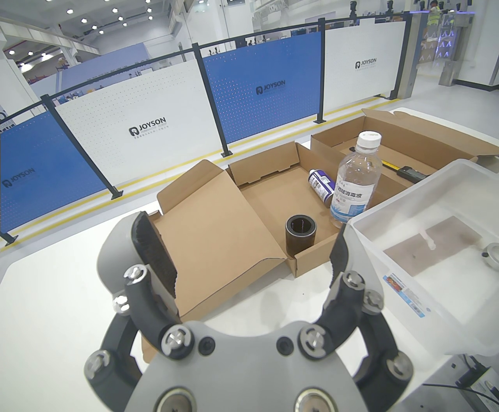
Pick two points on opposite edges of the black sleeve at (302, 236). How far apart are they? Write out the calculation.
Real size ≈ 4.7 cm
Edges: (285, 236), (315, 236)
Size in the image = 315 - 285 = 30 px
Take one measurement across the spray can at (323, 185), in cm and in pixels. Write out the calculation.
Real size ≈ 4.5 cm
Edges: (315, 192), (331, 179)
Size in the image = √((331 - 315)² + (192 - 179)²) = 21 px
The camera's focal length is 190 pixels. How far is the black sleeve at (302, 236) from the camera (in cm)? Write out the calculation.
Distance = focal length · real size / size in the image = 190 · 4.7 / 30 = 29.8 cm
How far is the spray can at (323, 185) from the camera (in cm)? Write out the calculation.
Distance = focal length · real size / size in the image = 190 · 4.5 / 21 = 40.7 cm
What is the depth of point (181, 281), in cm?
33.8
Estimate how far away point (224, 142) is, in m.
2.425
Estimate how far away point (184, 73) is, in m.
1.850
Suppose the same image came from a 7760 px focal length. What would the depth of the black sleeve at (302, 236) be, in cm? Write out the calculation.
Distance = focal length · real size / size in the image = 7760 · 4.7 / 30 = 1215.7 cm
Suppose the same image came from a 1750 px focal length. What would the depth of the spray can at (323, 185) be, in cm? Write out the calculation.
Distance = focal length · real size / size in the image = 1750 · 4.5 / 21 = 375.0 cm
